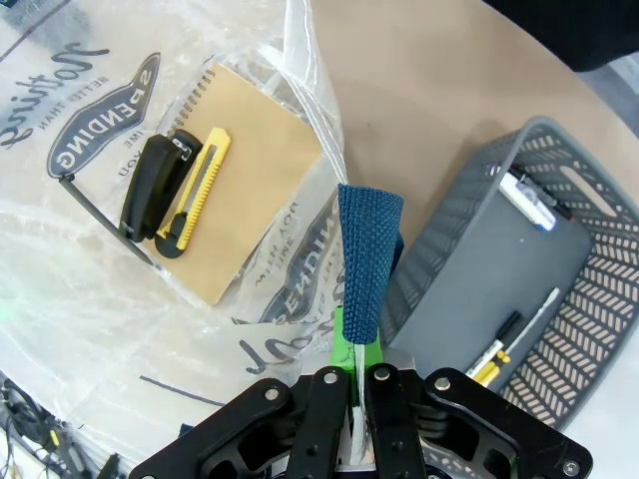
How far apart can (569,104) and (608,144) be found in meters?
0.082

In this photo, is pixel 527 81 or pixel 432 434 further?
pixel 527 81

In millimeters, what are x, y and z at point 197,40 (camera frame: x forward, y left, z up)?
(348, 145, 234)

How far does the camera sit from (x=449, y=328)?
388 millimetres

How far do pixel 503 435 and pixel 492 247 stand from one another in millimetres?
341

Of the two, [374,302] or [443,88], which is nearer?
[374,302]

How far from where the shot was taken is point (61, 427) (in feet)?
1.397

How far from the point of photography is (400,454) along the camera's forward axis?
0.228ft

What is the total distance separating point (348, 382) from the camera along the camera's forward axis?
101mm

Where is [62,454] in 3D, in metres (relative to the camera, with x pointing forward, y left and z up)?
(0.428, 0.451, -0.358)

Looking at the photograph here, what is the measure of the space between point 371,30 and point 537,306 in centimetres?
37.7

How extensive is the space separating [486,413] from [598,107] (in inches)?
19.01

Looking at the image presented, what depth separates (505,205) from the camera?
371 millimetres

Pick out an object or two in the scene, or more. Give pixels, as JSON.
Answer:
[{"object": "brown notebook", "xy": [249, 191]}, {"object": "black stapler", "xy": [156, 181]}, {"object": "yellow cutter", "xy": [195, 191]}]

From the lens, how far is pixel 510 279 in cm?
38.3

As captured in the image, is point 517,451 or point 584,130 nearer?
point 517,451

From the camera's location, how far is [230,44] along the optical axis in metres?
0.349

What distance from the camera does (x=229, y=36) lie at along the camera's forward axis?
347 mm
